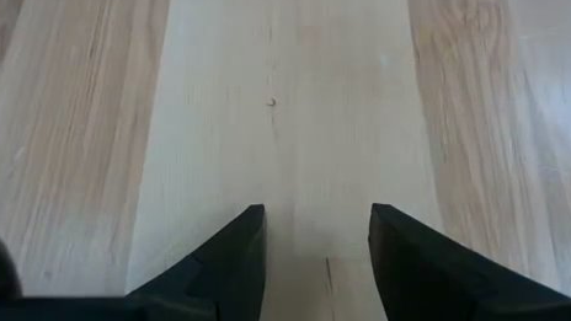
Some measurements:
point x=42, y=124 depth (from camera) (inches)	4.6
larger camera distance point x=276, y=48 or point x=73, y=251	point x=276, y=48
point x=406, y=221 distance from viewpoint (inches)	3.6
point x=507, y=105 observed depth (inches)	5.9
